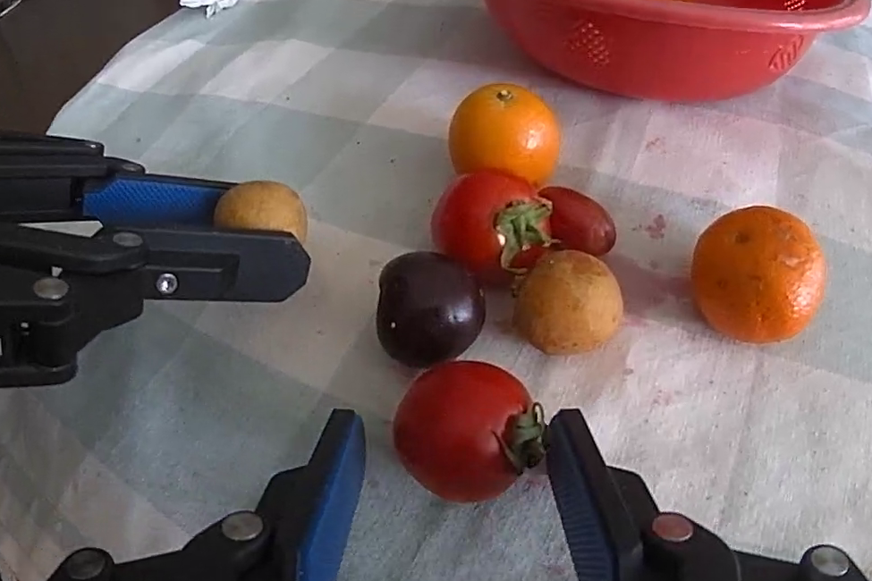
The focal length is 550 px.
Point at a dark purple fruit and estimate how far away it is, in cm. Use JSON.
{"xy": [430, 309], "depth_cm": 13.3}
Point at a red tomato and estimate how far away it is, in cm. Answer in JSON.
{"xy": [463, 432], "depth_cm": 11.0}
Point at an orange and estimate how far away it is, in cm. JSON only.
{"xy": [503, 135], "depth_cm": 15.8}
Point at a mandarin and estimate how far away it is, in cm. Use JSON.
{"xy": [758, 273], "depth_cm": 12.0}
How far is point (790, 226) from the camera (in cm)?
12.3
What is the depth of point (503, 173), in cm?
15.0
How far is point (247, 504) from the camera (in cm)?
12.6
